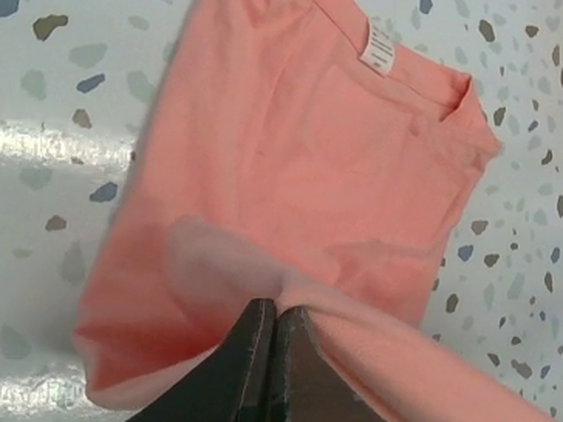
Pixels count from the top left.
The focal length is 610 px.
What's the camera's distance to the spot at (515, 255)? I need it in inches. 19.8 inches
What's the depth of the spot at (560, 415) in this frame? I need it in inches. 20.9 inches
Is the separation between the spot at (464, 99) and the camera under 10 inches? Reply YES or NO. NO
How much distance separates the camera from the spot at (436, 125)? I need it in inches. 17.5 inches
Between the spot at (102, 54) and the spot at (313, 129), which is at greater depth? The spot at (313, 129)
